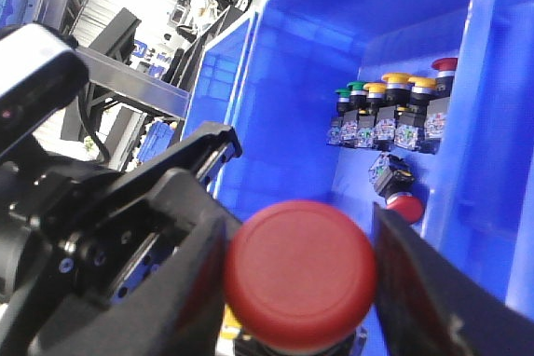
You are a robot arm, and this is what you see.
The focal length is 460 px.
The real-world width of the dark red domed button at (300, 267) is close to 3.6 centimetres.
